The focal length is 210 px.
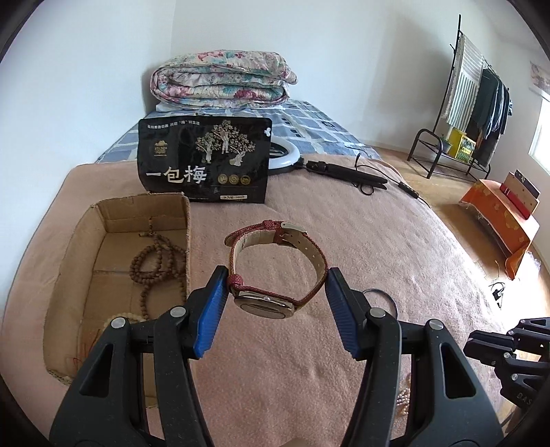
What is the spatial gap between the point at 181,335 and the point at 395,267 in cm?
33.7

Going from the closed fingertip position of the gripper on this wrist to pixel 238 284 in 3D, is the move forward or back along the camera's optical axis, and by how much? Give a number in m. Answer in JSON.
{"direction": "back", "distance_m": 0.026}

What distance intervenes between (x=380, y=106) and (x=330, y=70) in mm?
603

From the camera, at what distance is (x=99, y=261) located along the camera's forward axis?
0.747 ft

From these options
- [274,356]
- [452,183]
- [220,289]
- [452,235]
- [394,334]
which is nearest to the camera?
[394,334]

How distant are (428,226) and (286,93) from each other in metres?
0.940

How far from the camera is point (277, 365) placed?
0.184m

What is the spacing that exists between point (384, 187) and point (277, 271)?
37.4cm

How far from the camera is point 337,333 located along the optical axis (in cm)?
21.7

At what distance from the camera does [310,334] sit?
21.5cm

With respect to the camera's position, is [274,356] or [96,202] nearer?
[274,356]

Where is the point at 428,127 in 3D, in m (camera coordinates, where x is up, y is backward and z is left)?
(0.984, -1.742, -1.682)

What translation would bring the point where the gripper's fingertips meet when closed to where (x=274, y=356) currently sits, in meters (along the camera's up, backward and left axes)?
(-0.114, -0.061, 0.001)

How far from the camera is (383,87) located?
1439 millimetres

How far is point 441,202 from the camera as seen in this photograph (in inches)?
48.24

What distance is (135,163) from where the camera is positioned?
17.19 inches

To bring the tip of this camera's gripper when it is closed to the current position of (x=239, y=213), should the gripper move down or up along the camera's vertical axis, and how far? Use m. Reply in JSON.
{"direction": "up", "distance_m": 0.041}

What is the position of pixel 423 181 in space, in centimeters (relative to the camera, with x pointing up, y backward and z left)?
(29.9, -144.5, -123.7)

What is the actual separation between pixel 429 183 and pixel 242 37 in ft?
6.028

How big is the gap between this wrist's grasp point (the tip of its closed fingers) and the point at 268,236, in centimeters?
2.3

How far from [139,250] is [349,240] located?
33.2 cm

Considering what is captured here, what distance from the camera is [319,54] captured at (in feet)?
4.004

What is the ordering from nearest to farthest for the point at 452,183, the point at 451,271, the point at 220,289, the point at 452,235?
the point at 220,289
the point at 451,271
the point at 452,235
the point at 452,183

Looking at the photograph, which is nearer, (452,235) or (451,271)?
(451,271)

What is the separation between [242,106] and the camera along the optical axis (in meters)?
0.986

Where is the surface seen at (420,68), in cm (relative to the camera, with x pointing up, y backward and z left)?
(141.4, -128.9, -138.0)

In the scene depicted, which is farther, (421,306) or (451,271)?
(451,271)
